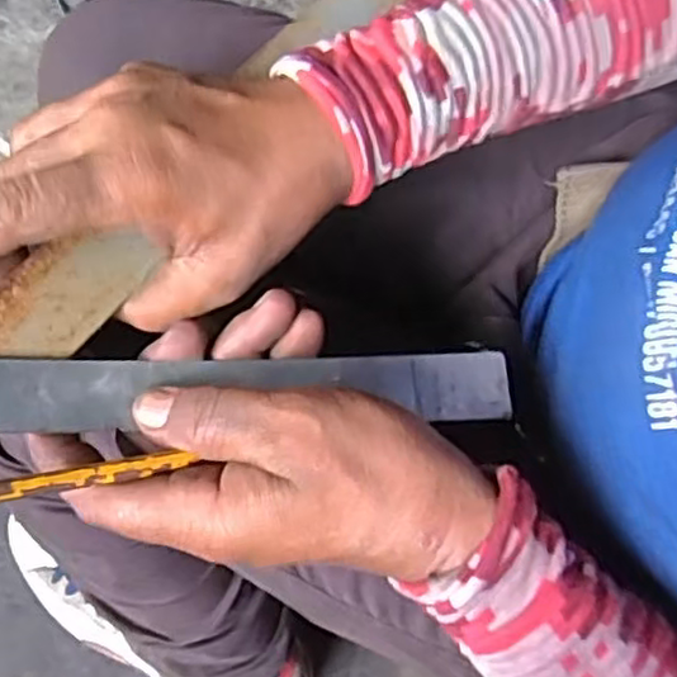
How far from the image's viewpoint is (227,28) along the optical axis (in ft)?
1.390

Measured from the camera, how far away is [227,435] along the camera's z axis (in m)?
0.273

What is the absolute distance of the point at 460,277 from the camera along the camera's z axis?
1.453 ft

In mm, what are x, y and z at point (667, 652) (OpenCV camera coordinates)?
(102, 99, 291)

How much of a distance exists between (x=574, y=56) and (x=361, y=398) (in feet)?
0.511

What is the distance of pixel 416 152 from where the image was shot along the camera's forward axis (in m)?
0.318

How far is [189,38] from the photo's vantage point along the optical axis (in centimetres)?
41.5

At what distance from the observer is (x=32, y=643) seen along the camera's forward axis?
702mm

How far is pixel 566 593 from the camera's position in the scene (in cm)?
28.2

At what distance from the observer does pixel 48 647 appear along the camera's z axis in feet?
2.307

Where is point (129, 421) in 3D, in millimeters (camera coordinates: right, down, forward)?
(-76, 30, 292)

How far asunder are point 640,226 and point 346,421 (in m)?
0.149

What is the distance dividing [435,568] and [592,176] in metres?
0.224

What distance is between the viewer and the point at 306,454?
0.266 meters

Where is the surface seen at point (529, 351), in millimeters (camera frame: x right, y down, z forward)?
(87, 5, 413)

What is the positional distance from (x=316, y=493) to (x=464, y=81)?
0.158 meters

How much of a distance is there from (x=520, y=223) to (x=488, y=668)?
8.86 inches
